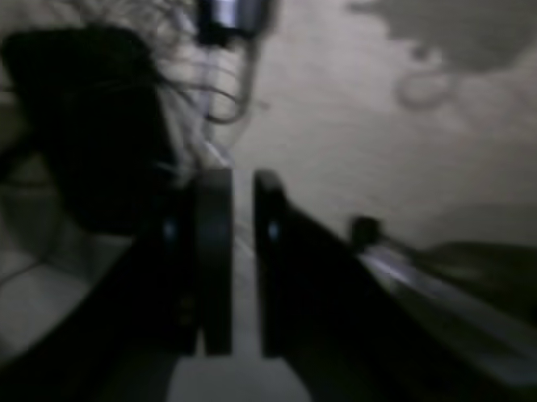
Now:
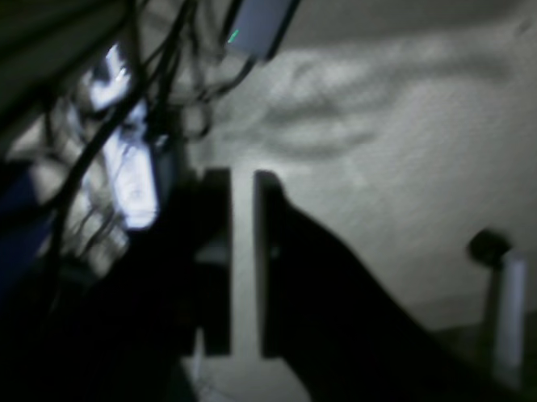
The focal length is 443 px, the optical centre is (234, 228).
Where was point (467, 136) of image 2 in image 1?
out of view
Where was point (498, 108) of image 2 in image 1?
out of view
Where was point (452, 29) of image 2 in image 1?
out of view
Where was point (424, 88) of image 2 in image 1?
out of view
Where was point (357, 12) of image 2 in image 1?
out of view
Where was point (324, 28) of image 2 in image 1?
out of view
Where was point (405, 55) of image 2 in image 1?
out of view
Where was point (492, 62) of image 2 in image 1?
out of view
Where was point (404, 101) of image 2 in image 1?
out of view
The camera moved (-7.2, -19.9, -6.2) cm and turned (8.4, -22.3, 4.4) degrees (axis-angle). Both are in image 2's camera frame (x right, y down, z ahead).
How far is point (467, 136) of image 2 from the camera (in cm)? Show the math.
Same point in image 1: out of view, so can't triangulate
Depth by eye ≈ 49.4 cm
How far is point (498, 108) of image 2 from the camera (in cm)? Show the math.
Same point in image 1: out of view, so can't triangulate
Depth by eye ≈ 48.3 cm
